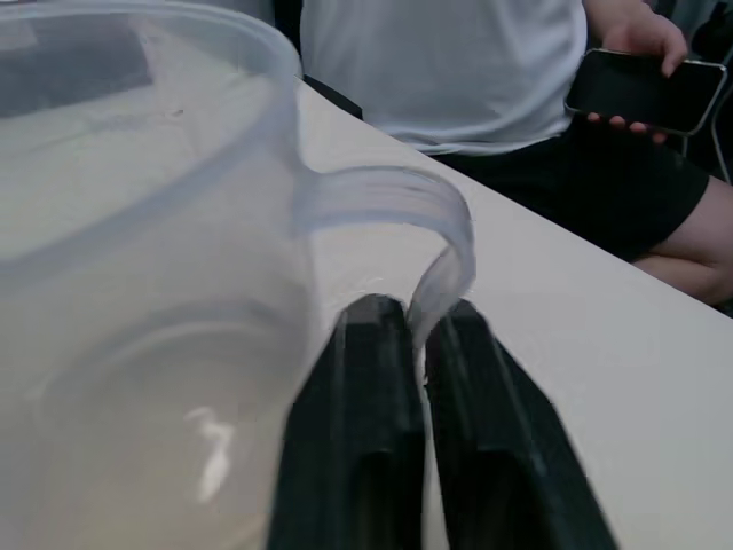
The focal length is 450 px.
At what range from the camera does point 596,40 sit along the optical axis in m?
0.585

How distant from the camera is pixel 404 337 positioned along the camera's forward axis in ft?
0.242

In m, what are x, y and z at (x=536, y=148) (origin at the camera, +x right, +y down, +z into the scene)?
(0.231, -0.168, 0.608)

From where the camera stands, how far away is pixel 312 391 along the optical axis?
6.6 cm

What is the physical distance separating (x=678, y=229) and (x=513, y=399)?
682mm

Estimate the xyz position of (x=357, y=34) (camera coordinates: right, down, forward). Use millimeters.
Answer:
(-11, -289, 545)

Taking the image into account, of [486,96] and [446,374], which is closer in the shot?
[446,374]

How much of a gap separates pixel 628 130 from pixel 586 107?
0.059m

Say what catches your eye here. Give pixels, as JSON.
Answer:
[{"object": "phone", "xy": [654, 85]}, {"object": "person", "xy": [457, 57]}]

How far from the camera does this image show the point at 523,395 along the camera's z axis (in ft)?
0.213

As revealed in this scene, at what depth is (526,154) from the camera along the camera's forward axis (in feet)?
1.985

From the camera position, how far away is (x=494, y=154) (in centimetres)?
59.4

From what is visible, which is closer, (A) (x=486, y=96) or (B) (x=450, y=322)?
(B) (x=450, y=322)

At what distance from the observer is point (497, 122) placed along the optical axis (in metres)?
0.569

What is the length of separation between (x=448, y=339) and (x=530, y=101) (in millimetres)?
585

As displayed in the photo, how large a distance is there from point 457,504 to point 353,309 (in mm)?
34

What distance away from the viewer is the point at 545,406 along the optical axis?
0.212 ft
